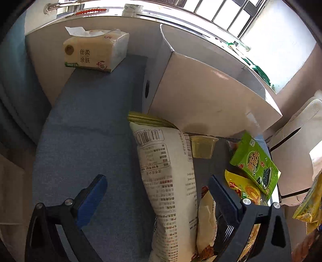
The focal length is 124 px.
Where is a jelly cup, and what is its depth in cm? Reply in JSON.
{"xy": [203, 146], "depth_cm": 17.6}
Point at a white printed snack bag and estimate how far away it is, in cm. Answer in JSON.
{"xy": [166, 181], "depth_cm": 9.6}
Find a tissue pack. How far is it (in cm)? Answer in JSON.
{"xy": [94, 51], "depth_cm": 17.2}
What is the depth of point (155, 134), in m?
0.116
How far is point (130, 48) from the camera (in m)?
0.280
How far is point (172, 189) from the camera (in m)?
0.094
